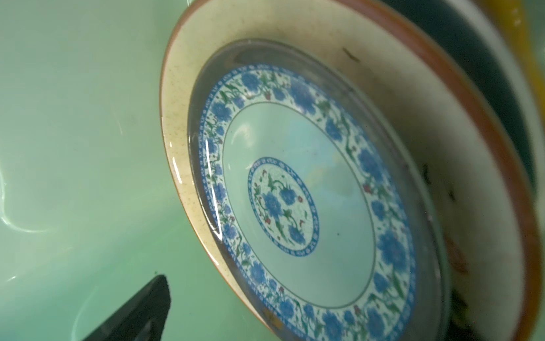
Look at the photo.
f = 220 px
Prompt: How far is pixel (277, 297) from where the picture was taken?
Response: 0.142 m.

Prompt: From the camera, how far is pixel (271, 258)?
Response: 0.139 m.

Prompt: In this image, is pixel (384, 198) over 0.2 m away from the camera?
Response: No.

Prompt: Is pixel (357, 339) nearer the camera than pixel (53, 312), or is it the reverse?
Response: Pixel (357, 339).

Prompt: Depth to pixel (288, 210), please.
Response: 0.111 m.

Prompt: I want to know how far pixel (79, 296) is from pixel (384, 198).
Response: 0.226 m.

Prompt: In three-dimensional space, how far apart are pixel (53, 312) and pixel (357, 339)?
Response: 0.210 m.

